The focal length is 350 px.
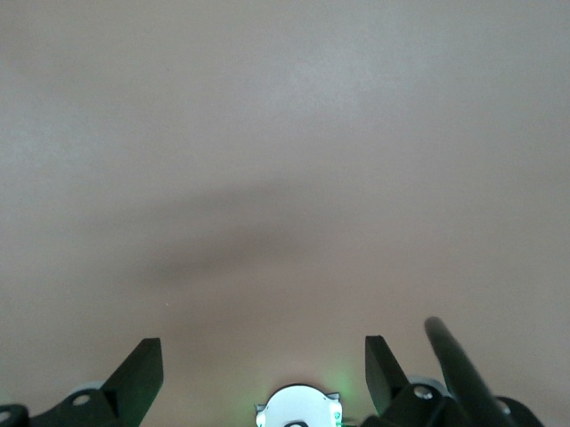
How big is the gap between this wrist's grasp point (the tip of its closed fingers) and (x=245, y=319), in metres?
0.562

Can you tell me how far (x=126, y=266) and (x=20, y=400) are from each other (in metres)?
0.416

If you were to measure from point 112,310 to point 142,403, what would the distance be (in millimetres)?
651

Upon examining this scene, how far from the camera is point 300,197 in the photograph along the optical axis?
2.085 ft

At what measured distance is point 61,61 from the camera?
0.578 m

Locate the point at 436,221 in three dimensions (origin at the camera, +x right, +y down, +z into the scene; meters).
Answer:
(0.281, 0.012, 0.645)

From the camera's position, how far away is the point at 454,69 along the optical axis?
1.899ft

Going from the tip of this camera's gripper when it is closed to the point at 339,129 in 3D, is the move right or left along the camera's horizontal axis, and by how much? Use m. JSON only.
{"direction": "right", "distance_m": 0.103}

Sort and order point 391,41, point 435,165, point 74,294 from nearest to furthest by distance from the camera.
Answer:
1. point 391,41
2. point 435,165
3. point 74,294

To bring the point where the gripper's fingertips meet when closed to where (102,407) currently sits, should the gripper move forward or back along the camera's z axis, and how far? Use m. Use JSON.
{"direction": "back", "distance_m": 0.063}

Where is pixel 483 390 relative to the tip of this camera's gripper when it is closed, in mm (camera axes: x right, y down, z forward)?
(127, 44, 38)

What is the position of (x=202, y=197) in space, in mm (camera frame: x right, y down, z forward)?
(-156, -31, 637)

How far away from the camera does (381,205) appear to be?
2.094ft

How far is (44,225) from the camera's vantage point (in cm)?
65.0

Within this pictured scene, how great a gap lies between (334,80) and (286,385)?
0.623 meters

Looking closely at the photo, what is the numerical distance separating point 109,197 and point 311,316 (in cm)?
45.2

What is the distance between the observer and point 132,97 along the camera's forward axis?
0.592m

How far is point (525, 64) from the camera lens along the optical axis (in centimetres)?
57.6

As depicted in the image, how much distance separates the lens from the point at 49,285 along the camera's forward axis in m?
0.682

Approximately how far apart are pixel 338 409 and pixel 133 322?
476 millimetres

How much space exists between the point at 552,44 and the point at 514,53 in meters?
0.062

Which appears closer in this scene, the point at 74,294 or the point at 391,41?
the point at 391,41

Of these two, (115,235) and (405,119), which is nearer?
(405,119)

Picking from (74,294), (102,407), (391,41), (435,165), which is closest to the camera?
(102,407)

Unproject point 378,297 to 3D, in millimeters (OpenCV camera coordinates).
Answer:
(183, 165, 686)

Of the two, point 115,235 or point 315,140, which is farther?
point 115,235

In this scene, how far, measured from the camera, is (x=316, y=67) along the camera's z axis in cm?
57.9
